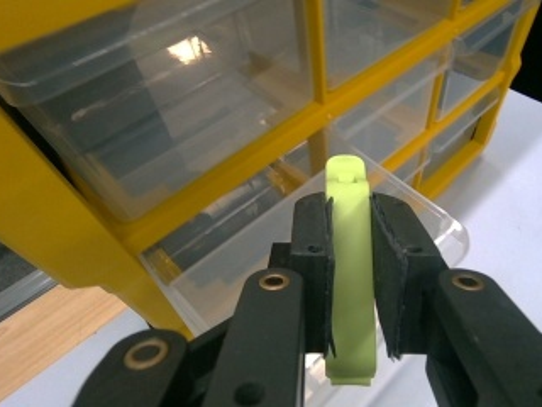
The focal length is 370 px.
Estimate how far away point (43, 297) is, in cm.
40.3
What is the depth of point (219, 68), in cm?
14.6
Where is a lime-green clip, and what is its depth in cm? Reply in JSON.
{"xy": [351, 368], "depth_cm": 8.2}
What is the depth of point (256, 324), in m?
0.060
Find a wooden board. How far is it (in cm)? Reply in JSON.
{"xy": [26, 343], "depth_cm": 37.3}
